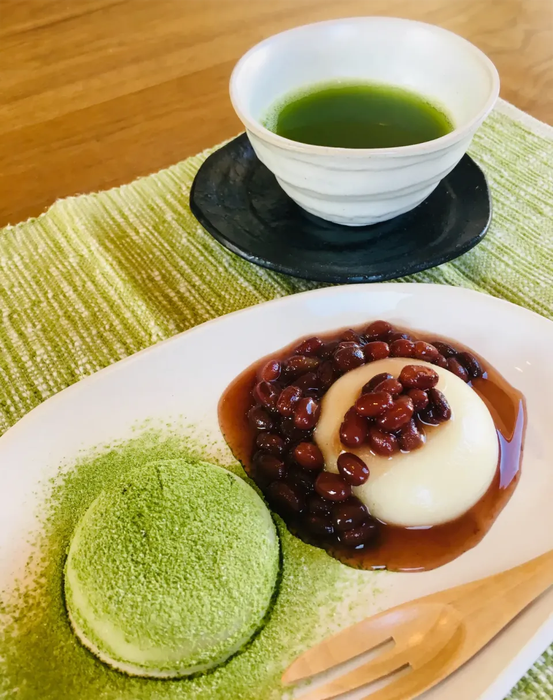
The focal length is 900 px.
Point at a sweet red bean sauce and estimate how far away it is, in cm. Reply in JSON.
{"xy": [376, 422], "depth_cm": 28.6}
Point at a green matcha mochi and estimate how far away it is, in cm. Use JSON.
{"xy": [171, 569], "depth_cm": 26.2}
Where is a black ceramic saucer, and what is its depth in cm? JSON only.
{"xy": [327, 243], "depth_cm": 34.4}
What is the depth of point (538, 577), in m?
0.254
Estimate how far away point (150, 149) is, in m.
0.427
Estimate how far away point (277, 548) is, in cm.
27.5
